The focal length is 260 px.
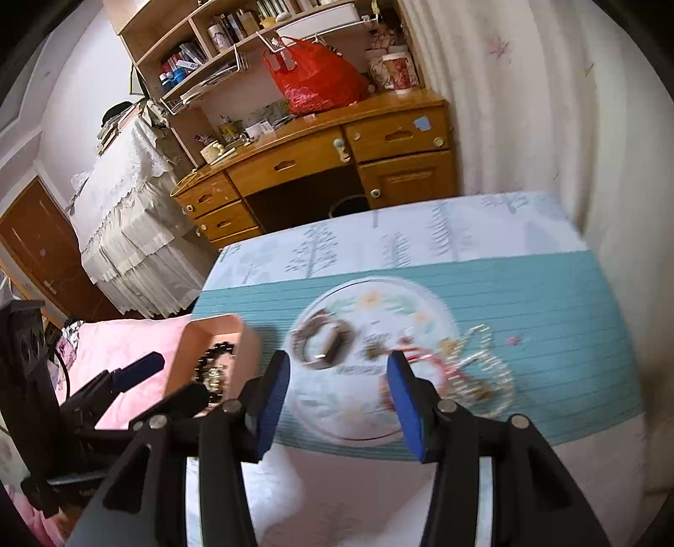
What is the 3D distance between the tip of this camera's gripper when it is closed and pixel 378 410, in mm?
134

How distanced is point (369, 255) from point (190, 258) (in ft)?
3.84

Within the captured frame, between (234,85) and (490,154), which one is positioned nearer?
(490,154)

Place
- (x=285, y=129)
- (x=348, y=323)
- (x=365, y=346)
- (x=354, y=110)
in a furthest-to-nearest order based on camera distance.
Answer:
(x=285, y=129), (x=354, y=110), (x=348, y=323), (x=365, y=346)

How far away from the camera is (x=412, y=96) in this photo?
2.245 feet

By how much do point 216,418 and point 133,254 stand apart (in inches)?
63.56

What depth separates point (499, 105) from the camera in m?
0.33

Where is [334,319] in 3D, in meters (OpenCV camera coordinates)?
(-0.004, 0.036, 0.315)

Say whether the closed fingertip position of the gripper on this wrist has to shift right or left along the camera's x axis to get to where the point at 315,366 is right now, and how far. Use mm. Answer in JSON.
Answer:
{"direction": "left", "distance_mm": 26}

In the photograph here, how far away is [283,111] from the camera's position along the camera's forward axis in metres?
1.11

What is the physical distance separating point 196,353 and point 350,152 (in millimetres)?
764

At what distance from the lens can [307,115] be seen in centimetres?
86.2

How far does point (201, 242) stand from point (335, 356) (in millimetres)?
1255

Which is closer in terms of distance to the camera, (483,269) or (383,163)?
(483,269)

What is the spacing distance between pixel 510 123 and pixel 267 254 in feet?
1.80

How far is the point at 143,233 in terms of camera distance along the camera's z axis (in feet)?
3.45

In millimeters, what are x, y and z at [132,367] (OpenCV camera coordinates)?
(-173, 65, 158)

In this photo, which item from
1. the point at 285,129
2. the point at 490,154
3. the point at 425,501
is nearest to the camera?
the point at 425,501

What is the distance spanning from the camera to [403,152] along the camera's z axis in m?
0.76

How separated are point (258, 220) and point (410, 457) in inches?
43.10

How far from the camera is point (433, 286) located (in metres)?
0.29

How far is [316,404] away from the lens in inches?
9.97

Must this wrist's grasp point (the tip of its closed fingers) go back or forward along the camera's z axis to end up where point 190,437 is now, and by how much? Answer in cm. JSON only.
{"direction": "back", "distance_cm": 6.4}

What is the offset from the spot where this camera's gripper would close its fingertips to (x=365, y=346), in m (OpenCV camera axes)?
(0.029, 0.025, 0.149)

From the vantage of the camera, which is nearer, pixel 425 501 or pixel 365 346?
pixel 425 501

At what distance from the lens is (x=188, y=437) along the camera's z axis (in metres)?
0.07

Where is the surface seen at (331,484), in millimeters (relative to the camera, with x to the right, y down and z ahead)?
(-6, 185, 194)
